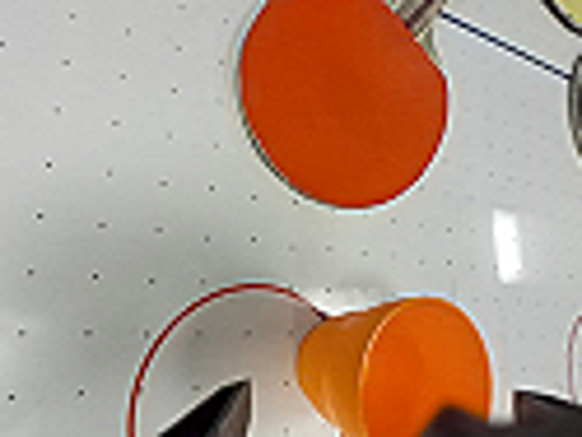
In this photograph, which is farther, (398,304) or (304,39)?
(304,39)

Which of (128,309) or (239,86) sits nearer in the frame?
(128,309)

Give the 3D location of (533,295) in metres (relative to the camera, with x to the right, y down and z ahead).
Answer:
(0.203, 0.065, 0.344)

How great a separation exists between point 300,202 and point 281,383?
106 millimetres

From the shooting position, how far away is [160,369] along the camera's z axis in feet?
0.691

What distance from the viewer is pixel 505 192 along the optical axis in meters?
0.350

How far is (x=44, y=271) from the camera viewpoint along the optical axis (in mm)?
196

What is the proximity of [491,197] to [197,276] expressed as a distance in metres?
0.248

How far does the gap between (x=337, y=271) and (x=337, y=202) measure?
0.044m

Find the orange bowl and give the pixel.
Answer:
(398,364)

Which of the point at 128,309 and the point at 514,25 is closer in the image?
the point at 128,309

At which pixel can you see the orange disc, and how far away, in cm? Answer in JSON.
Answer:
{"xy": [342, 99], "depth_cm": 27.6}

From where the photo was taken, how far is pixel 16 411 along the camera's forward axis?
18.4 cm

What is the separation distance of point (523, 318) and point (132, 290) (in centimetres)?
29.8

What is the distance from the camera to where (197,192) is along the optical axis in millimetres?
233

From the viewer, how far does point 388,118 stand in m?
0.291

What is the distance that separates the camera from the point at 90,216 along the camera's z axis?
20.8 cm

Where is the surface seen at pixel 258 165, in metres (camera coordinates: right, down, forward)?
(-0.019, -0.032, 0.251)

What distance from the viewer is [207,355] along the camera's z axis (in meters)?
0.221
